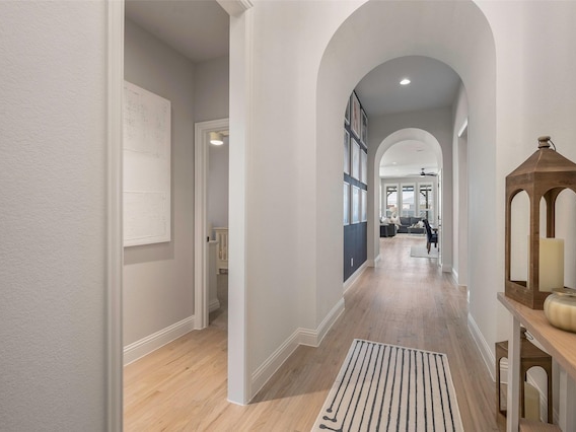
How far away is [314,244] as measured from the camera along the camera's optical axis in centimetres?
253

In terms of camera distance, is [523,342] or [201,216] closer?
[523,342]

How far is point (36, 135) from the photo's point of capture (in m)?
0.76

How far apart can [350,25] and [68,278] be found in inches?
102

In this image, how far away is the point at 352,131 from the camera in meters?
4.49

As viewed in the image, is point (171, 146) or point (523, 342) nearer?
point (523, 342)

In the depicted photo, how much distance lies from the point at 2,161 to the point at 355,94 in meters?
4.75

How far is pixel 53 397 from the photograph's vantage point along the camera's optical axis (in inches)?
31.7

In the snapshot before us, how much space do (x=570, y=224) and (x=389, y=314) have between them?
2170 mm

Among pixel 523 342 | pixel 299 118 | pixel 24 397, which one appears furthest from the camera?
pixel 299 118

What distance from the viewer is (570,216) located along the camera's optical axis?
1.38 meters

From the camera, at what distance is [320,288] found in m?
2.67

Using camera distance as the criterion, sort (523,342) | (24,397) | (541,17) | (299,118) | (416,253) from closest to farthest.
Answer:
1. (24,397)
2. (523,342)
3. (541,17)
4. (299,118)
5. (416,253)

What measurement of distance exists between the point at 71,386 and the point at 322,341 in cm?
208

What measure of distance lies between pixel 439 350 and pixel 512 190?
155 centimetres

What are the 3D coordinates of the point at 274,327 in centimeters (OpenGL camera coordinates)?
(-10, -78, -214)

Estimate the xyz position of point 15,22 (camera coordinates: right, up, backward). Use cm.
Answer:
(-65, 46, -73)

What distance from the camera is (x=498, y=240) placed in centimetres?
196

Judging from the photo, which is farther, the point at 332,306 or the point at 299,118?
the point at 332,306

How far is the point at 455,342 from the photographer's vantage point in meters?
2.58

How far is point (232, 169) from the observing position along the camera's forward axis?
178 centimetres

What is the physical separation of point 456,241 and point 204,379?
4463 mm

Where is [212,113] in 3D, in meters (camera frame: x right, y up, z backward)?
(-0.73, 0.99, -2.93)
